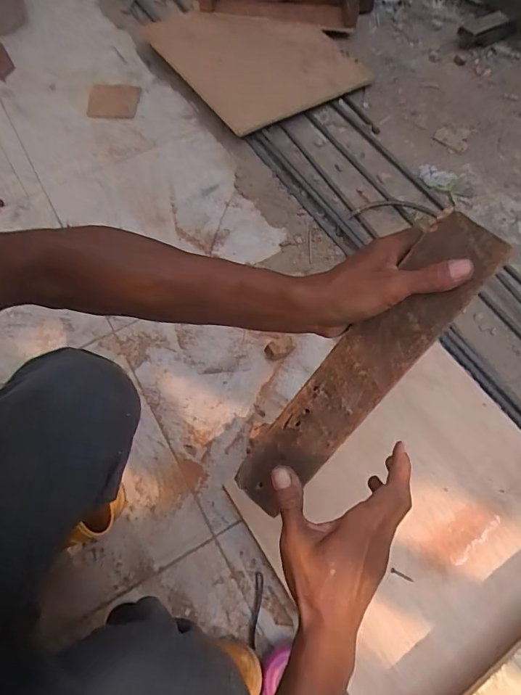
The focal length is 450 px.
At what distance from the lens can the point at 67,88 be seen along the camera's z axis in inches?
46.40

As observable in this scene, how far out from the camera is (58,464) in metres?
0.395

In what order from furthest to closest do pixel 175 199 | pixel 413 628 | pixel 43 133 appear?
pixel 43 133 → pixel 175 199 → pixel 413 628

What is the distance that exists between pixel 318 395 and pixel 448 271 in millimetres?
152

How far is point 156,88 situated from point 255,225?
546 millimetres

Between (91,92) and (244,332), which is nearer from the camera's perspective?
(244,332)

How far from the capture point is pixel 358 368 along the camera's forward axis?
389 mm

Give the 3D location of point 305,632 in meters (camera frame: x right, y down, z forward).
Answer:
(0.033, 0.206, 0.322)

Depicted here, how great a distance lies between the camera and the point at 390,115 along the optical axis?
109.6 centimetres

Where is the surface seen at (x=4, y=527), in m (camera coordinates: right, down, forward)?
(-0.234, 0.165, 0.410)

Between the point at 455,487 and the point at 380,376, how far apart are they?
1.150ft

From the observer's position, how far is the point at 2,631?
42.0cm

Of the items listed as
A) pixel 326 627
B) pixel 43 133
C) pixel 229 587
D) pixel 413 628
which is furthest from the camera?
pixel 43 133

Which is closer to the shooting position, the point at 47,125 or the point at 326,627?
the point at 326,627

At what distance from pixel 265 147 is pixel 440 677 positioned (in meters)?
1.024

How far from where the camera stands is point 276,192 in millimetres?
966

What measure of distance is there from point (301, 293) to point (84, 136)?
0.960 metres

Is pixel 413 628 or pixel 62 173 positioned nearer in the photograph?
pixel 413 628

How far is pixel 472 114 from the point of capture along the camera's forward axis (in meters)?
1.089

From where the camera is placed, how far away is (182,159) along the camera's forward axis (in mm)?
1035

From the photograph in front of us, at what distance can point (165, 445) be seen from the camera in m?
0.733

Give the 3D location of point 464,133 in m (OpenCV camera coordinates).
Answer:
(0.481, -0.505, 1.055)

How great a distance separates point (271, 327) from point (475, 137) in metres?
0.966
